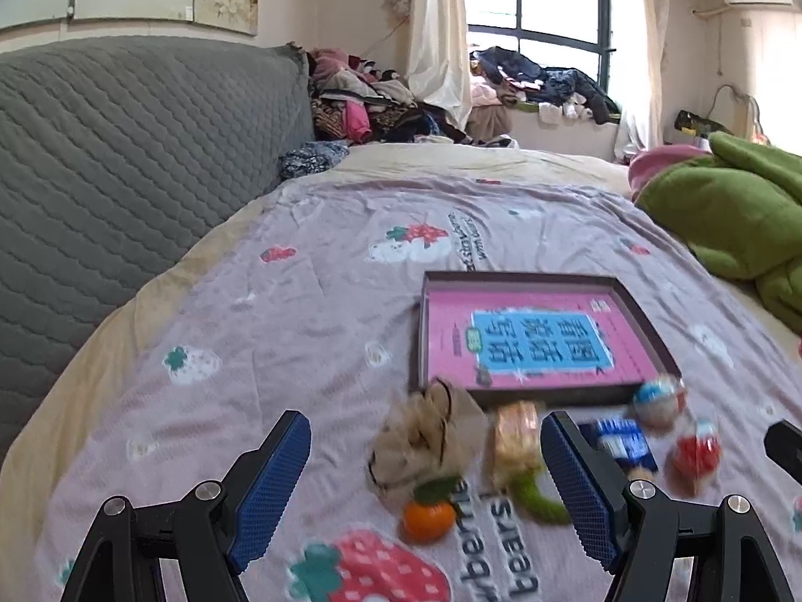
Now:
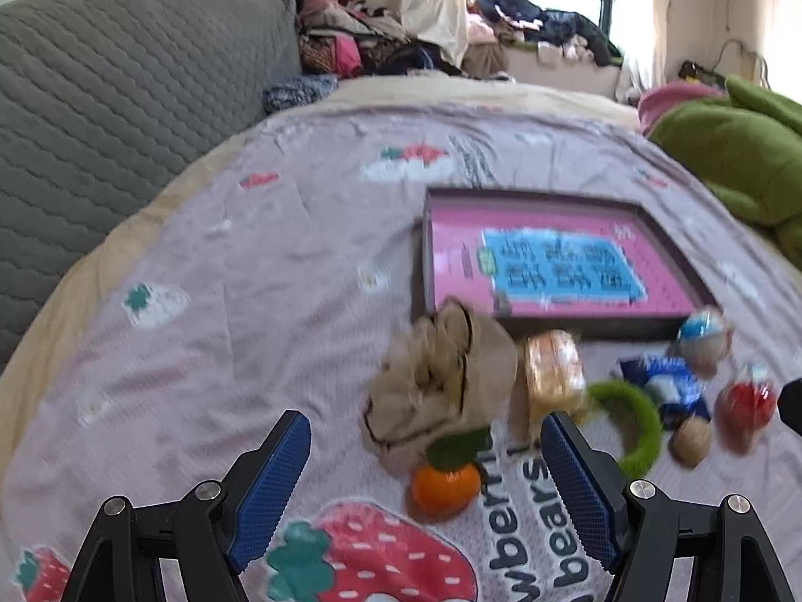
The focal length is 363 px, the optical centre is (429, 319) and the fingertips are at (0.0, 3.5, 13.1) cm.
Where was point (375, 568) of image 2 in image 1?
[373, 577]
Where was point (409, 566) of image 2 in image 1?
[399, 576]
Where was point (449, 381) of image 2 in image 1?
[433, 441]
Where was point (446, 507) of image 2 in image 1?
[428, 534]
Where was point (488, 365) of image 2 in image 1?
[463, 429]
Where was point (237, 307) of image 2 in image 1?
[264, 374]
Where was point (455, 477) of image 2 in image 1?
[435, 512]
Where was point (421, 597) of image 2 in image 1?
[407, 600]
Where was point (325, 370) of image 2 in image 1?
[338, 429]
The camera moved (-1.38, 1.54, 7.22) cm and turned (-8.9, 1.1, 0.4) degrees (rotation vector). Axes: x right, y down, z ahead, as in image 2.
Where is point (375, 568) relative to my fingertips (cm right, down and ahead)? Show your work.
Match in image 1: (373, 577)
Lens distortion: too large to triangulate
Depth by eye ≈ 15.3 cm
Right of the camera ≈ -2.7 cm
Down from the camera ≈ 12.7 cm
From the fingertips = (right, down, depth) − fingertips = (-2.7, 12.7, 15.3) − (0.0, 3.5, 13.1) = (-2.7, 9.2, 2.2) cm
Between the fingers? no
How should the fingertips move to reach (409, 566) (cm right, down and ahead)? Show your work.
Match in image 1: (399, 576)
Lens distortion: too large to triangulate
Depth by eye ≈ 16.0 cm
Right of the camera ≈ -1.1 cm
Down from the camera ≈ 13.1 cm
From the fingertips = (right, down, depth) − fingertips = (-1.1, 13.1, 16.0) − (0.0, 3.5, 13.1) = (-1.1, 9.6, 2.9) cm
Between the fingers? no
